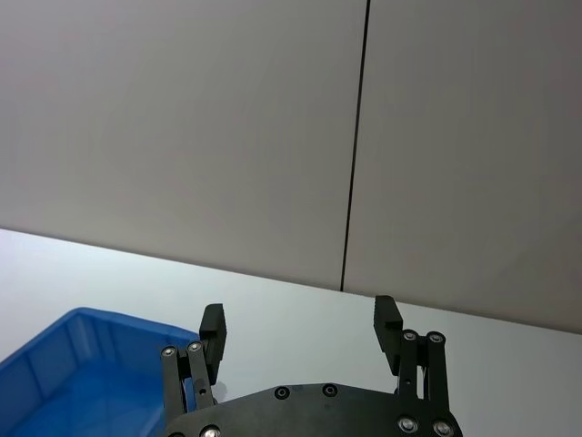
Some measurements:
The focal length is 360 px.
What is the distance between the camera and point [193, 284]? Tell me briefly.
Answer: From the lens, point [193, 284] is about 57.5 centimetres away.
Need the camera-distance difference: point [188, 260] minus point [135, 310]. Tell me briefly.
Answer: Relative to the camera, point [188, 260] is deeper than point [135, 310] by 12.3 centimetres.
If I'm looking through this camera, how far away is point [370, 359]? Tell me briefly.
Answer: Point [370, 359] has a depth from the camera of 43.9 centimetres.
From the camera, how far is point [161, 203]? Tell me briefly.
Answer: The distance between the lens and point [161, 203] is 61.3 centimetres.
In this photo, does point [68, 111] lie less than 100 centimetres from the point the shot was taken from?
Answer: Yep
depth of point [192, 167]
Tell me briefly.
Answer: The distance between the lens and point [192, 167] is 57.0 centimetres.
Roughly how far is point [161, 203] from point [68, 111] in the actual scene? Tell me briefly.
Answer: The straight-line distance between point [161, 203] and point [68, 111] is 21.5 centimetres.
